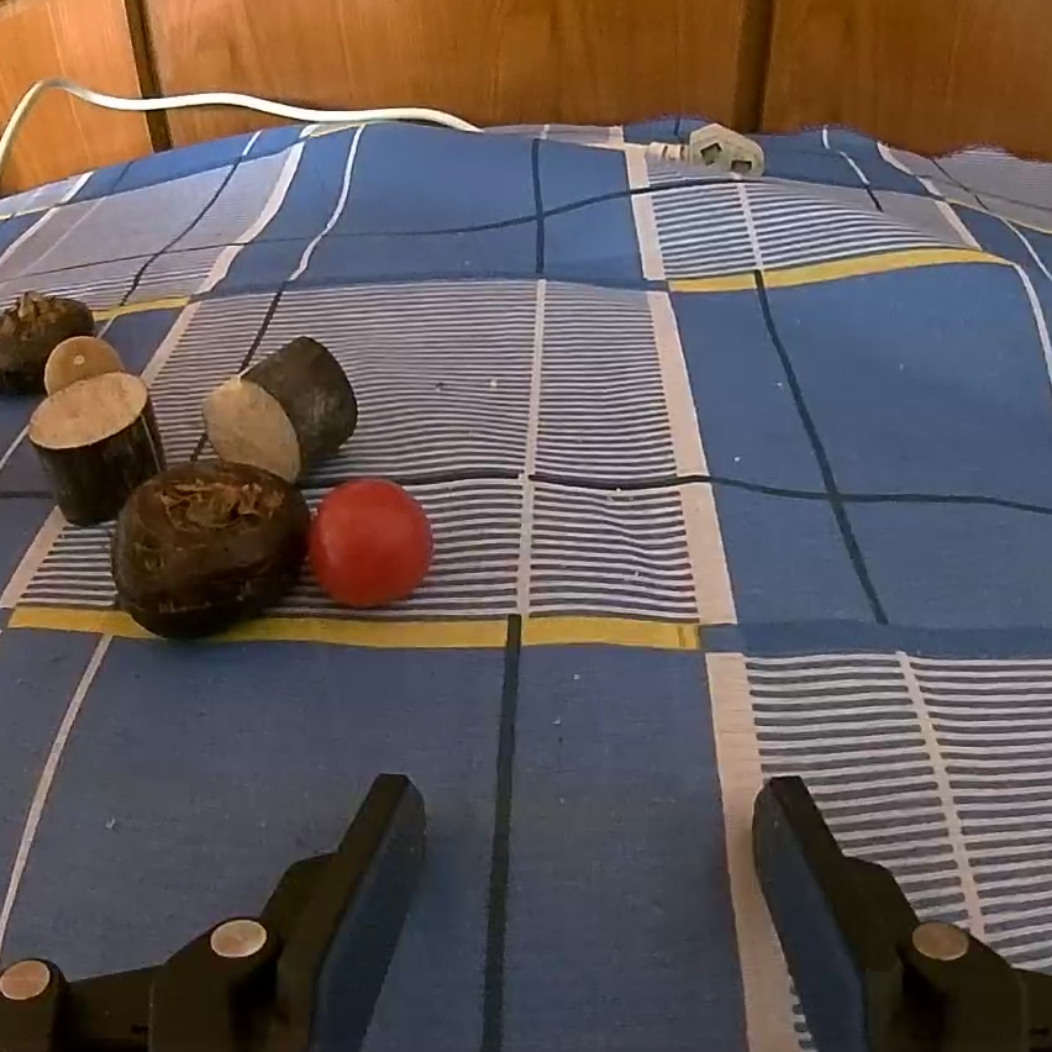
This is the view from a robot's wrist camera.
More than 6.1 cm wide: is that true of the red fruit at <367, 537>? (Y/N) N
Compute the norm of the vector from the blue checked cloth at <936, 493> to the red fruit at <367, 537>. Approximately 14.3 cm
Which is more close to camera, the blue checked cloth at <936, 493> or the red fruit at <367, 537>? The red fruit
